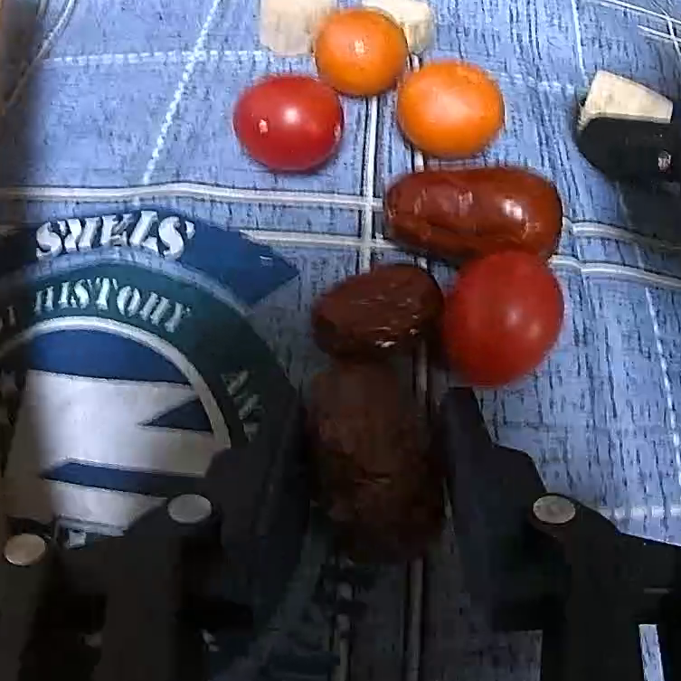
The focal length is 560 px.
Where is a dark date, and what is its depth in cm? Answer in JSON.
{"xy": [500, 208], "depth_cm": 13.5}
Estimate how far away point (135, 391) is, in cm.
12.5
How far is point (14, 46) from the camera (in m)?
0.186
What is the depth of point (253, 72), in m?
0.192
